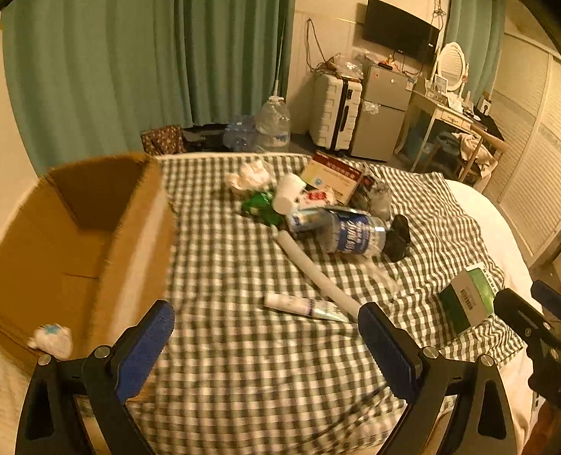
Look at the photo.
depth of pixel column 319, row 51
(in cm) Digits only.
147.1
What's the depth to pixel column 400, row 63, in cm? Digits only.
146.5
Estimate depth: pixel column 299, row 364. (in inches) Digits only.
9.7
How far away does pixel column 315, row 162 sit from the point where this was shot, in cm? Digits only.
43.9
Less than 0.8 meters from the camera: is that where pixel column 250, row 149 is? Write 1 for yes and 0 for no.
0
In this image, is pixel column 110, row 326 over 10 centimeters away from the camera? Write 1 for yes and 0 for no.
1
